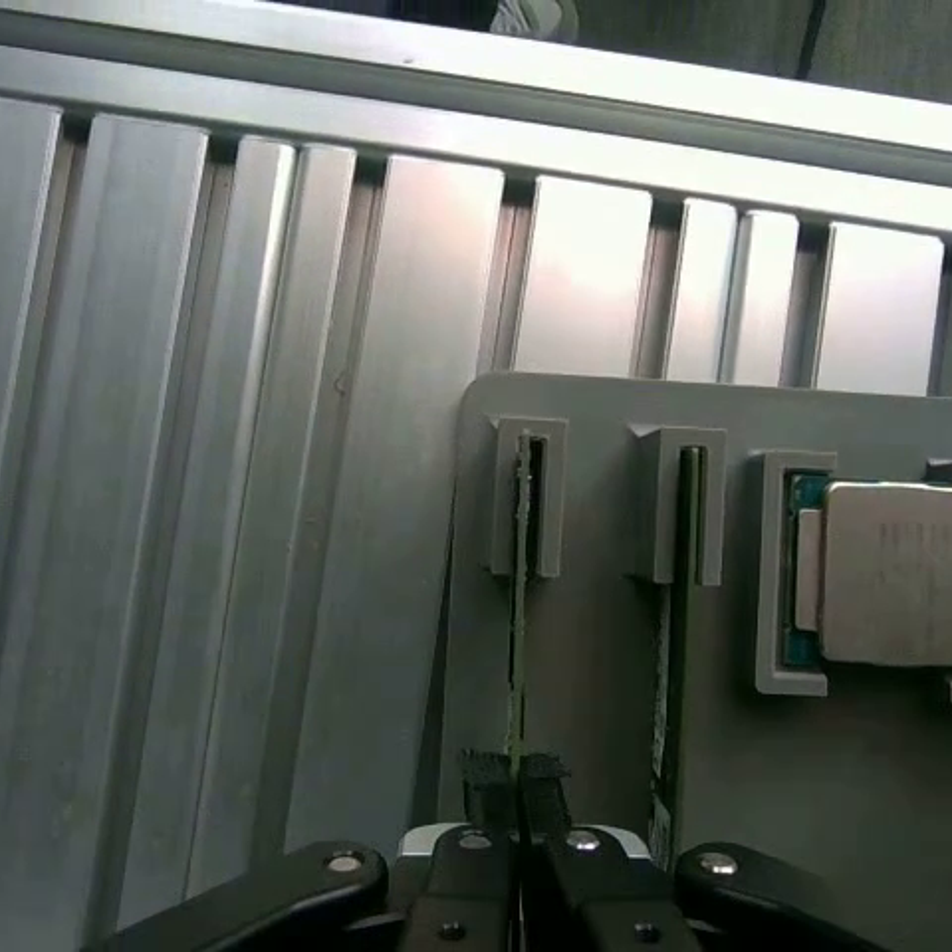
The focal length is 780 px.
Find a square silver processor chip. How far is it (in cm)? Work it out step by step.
Location: (901, 540)
Endpoints: (898, 666), (904, 485)
Span in the image = √((904 − 898)² + (666 − 485)²) = 181 px
Real span ≈ 4.2 cm
Distance from the camera = focal length × real span / span in the image = 780 × 4.2 / 181 = 18.1 cm
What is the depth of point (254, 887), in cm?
8.6
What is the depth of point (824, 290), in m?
0.209
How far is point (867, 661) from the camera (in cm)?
18.0
